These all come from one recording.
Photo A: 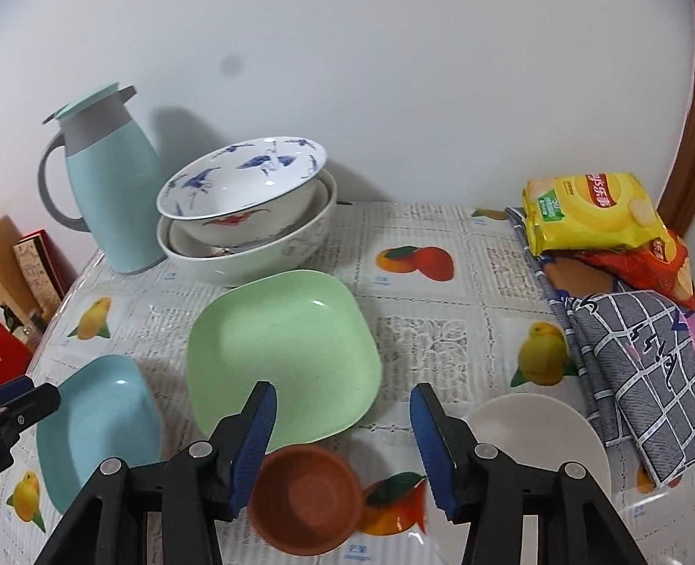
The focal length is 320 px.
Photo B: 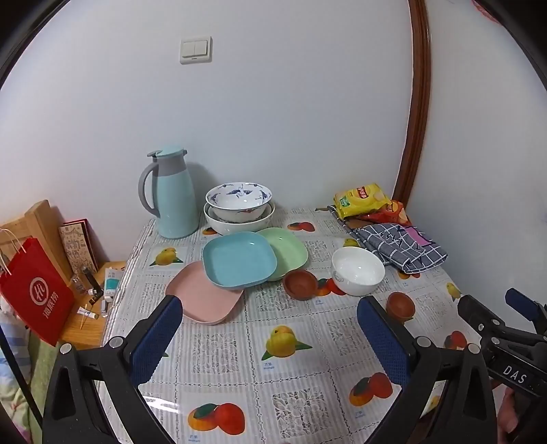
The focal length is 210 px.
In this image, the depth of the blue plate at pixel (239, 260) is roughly 438 mm.
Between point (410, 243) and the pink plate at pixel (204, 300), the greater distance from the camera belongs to point (410, 243).
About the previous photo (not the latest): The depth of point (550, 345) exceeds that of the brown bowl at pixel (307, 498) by 70 mm.
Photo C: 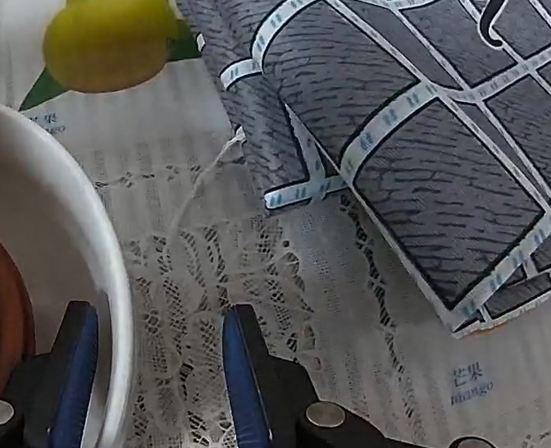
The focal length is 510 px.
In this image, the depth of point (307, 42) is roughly 124 mm.
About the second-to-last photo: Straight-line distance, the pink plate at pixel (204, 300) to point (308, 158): 527 mm.
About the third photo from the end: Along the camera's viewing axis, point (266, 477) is 165 mm out.
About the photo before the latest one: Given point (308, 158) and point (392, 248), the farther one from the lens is point (308, 158).
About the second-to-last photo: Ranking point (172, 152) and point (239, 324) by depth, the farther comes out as point (172, 152).
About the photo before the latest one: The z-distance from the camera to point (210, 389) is 247 mm.
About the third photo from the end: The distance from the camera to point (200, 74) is 305 mm.
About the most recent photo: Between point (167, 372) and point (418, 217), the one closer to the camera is point (418, 217).
